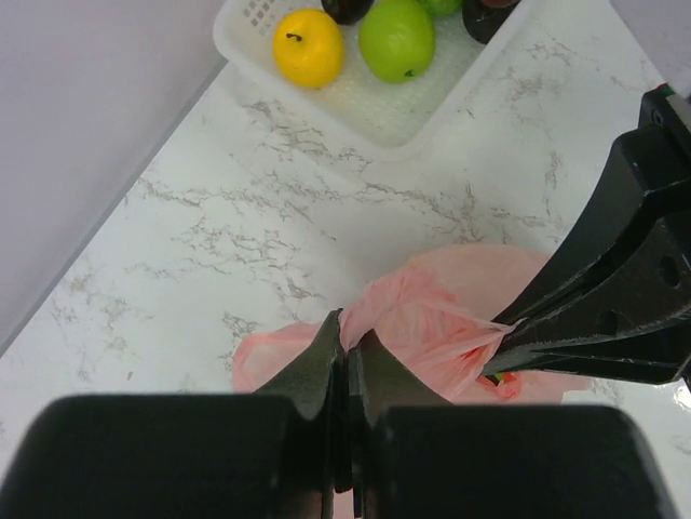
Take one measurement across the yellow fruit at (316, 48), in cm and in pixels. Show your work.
True size: about 7.5 cm
Edges: (273, 48), (343, 48)
Size in the image = 343 - 273 = 70 px
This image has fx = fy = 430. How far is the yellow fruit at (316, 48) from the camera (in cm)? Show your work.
Depth = focal length * true size / size in the image = 430 * 7.5 / 70 = 46.1 cm
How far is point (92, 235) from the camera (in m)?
0.566
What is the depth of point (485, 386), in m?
0.207
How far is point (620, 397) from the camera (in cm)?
39.9
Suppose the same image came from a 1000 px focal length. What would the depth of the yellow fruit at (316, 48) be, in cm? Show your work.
Depth = focal length * true size / size in the image = 1000 * 7.5 / 70 = 107.1 cm
